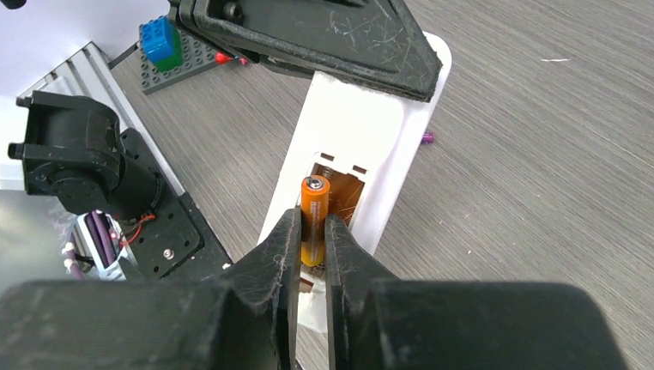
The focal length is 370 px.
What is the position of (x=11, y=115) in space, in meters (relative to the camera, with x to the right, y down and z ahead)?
(-0.246, -0.054, 0.281)

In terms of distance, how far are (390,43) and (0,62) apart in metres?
0.63

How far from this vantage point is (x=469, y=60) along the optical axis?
391 millimetres

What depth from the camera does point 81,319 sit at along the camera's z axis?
0.03 meters

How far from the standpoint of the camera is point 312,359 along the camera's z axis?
31.7cm

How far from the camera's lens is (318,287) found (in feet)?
0.50

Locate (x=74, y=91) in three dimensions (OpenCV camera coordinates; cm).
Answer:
(-36.8, -13.6, 52.6)

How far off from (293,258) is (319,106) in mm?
64

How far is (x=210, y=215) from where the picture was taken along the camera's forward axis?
39.5cm

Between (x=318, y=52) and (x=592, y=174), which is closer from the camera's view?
(x=318, y=52)

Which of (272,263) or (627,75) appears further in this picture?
(627,75)

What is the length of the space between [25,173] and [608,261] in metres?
0.46

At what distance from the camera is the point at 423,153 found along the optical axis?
0.36 metres

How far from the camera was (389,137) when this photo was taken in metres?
0.14

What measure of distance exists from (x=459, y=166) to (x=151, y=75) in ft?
1.32

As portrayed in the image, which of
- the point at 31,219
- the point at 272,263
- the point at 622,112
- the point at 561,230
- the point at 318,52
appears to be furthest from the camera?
the point at 31,219

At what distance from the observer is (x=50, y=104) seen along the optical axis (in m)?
0.29

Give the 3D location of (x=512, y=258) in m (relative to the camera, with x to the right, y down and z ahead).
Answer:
(0.154, 0.061, 0.310)

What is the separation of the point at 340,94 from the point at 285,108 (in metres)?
0.29

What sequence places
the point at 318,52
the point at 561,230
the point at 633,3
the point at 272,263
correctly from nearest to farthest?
the point at 272,263 → the point at 318,52 → the point at 561,230 → the point at 633,3

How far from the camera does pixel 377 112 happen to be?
0.14m

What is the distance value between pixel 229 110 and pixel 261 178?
0.11 m
